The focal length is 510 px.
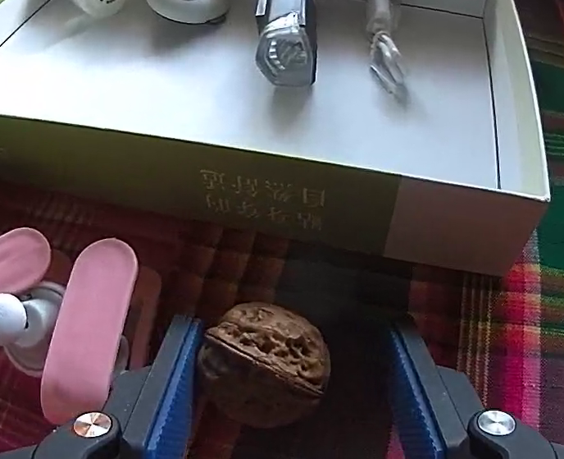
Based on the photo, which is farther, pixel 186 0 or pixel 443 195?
pixel 186 0

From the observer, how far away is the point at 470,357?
125 millimetres

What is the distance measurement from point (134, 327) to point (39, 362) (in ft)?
0.09

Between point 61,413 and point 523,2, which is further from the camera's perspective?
point 523,2

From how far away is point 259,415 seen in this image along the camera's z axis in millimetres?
109

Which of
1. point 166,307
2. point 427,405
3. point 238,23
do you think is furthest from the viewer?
point 238,23

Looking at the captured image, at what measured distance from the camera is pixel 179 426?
0.09 meters

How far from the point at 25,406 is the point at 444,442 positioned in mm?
108

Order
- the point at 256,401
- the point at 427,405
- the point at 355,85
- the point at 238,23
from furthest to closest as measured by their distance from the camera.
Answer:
the point at 238,23, the point at 355,85, the point at 256,401, the point at 427,405

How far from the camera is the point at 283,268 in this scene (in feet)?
0.47

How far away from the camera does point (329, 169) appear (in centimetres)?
11.5

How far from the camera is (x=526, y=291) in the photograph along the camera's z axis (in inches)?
5.26

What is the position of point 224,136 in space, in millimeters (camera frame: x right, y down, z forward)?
(-20, -32, 173)

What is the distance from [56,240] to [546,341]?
0.495 feet

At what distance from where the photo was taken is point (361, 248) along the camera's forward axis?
0.14 meters

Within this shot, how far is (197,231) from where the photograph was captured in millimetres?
151

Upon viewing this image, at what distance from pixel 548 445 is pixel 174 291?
0.341 feet

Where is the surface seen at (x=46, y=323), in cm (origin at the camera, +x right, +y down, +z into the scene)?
(-5.8, 2.3, 11.3)

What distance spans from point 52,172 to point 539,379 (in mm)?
155

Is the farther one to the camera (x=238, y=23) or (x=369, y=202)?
(x=238, y=23)

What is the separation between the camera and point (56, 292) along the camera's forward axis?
11.9cm

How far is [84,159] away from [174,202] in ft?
0.10

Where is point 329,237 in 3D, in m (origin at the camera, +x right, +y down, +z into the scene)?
(0.013, 0.002, 0.138)
